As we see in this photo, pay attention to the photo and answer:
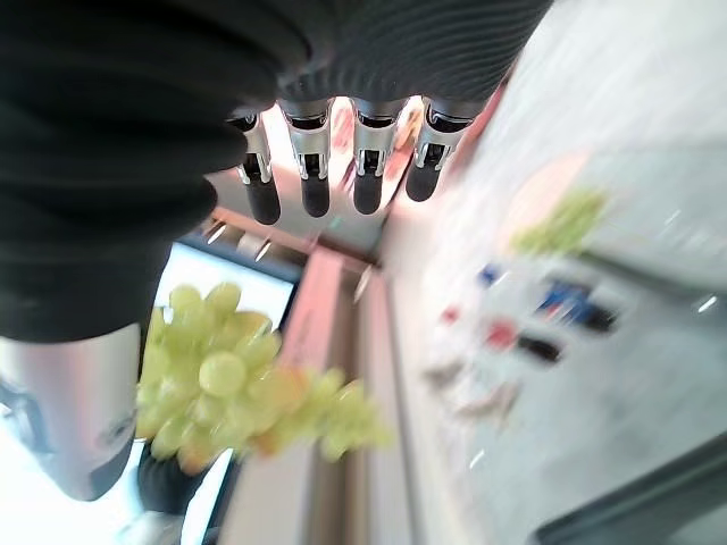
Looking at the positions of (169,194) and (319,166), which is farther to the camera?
(319,166)

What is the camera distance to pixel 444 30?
0.08 meters

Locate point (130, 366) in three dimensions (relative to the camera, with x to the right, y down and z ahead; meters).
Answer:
(-0.042, 0.015, 0.069)

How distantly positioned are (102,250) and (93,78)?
21 millimetres

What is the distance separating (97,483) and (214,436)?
2.99 inches

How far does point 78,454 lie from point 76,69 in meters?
0.07

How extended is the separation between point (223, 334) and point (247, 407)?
3.4 centimetres

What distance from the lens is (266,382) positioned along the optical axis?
16.4 cm

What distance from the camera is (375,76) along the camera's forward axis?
9.4 centimetres

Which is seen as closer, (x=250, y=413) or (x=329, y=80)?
(x=329, y=80)

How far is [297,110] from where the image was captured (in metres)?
0.13

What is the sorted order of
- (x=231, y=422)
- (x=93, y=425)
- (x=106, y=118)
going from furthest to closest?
1. (x=231, y=422)
2. (x=93, y=425)
3. (x=106, y=118)

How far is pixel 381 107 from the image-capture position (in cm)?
13.2

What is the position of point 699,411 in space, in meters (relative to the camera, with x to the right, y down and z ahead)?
(0.320, 0.113, 0.324)

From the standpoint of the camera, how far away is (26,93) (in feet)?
0.13

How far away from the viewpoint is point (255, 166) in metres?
0.19

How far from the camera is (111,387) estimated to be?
0.221 feet

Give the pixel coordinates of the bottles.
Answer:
[542,345]
